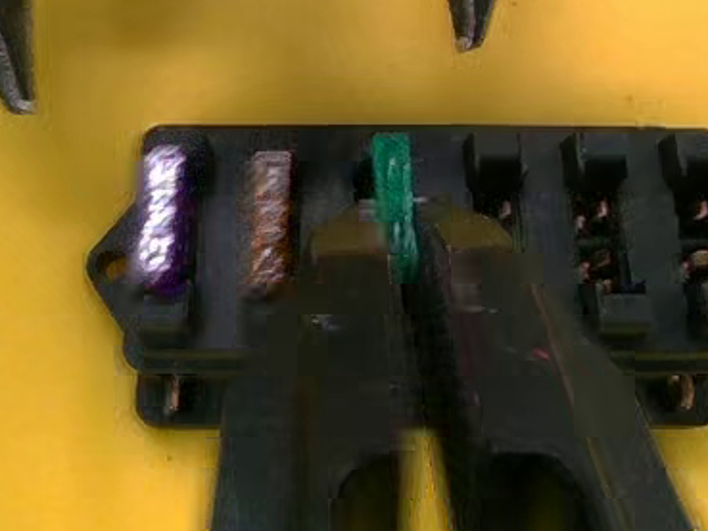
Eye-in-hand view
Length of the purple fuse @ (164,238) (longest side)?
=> 0.8 in
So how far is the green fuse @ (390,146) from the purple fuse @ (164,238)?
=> 1.3 in
